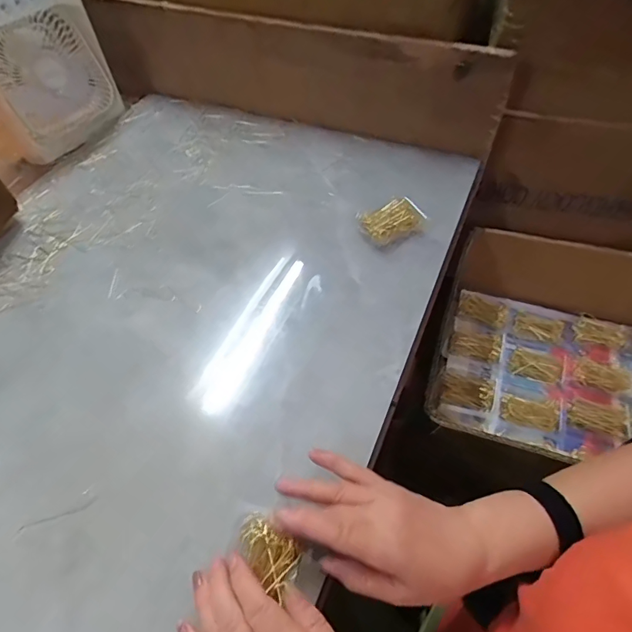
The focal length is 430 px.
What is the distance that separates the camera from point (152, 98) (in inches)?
31.71

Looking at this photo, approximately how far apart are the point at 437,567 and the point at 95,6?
0.918 m

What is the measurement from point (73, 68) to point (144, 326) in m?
0.530

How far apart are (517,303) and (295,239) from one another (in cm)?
41.5

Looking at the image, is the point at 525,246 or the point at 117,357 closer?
the point at 117,357

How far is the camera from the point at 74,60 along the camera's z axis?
720mm

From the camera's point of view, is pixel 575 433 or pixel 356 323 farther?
pixel 575 433

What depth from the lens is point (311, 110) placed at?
2.538 feet

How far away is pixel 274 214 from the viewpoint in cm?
55.8

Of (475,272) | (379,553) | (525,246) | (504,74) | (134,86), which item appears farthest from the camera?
(134,86)

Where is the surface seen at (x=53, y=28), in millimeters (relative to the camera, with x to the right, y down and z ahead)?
(-412, -451, 681)

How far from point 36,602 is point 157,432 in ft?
0.483

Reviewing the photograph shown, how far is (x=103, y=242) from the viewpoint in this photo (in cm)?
56.7

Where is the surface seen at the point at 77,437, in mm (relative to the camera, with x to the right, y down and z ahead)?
(-223, 114, 405)

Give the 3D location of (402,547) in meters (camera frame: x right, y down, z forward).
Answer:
(0.058, 0.156, 0.293)

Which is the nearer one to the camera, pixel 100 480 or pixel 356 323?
pixel 100 480

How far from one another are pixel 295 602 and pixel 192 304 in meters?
0.321

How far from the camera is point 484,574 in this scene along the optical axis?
1.007ft

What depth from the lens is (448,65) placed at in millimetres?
554

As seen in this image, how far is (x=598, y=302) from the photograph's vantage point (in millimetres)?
731

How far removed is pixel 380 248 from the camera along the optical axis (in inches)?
21.22

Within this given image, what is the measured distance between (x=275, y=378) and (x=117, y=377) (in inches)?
6.43

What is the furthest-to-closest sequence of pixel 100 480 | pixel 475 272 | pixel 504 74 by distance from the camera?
pixel 475 272
pixel 504 74
pixel 100 480
